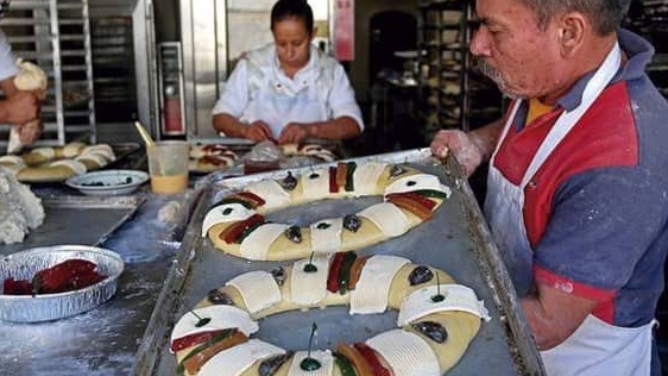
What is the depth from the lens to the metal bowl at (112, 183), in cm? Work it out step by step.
Edge pixels: (65, 182), (147, 182)
Physical size across the line of sight ≈ 28.8 cm
Apparent size = 147 − 65 = 82 px
Focal length ≈ 660 px
Distance = focal length × physical size ÷ apparent size = 660 × 28.8 ÷ 82 = 231.8 cm
